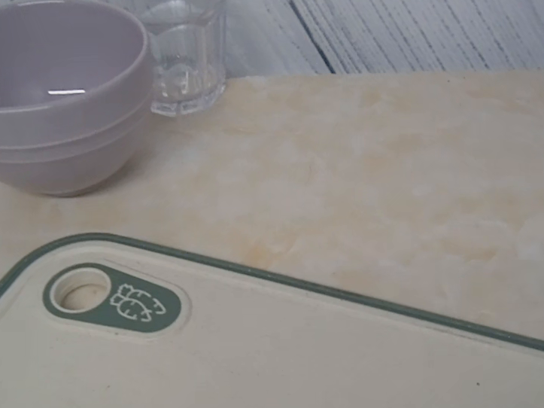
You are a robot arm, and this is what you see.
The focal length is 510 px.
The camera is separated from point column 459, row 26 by 16.9in.
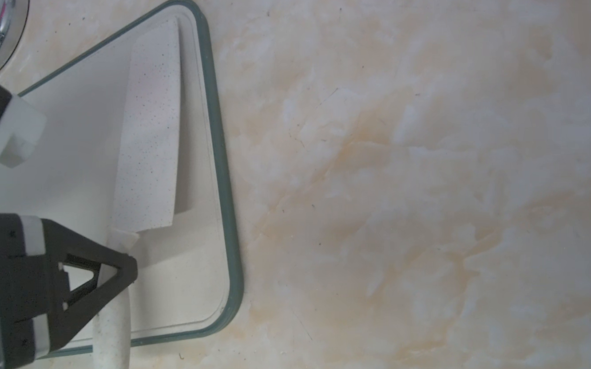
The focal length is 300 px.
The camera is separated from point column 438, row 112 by 8.0in.
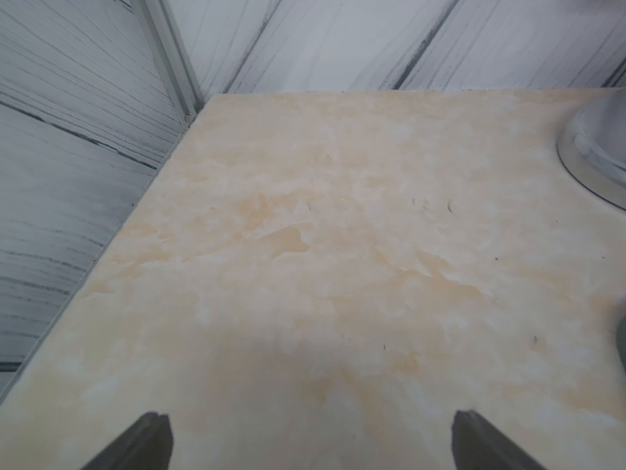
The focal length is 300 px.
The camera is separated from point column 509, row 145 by 11.4in.
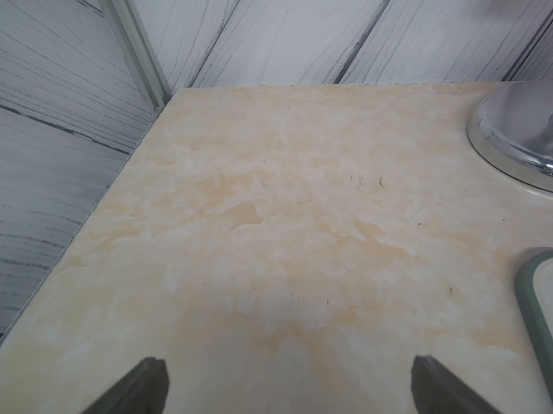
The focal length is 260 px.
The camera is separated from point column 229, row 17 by 13.8in.
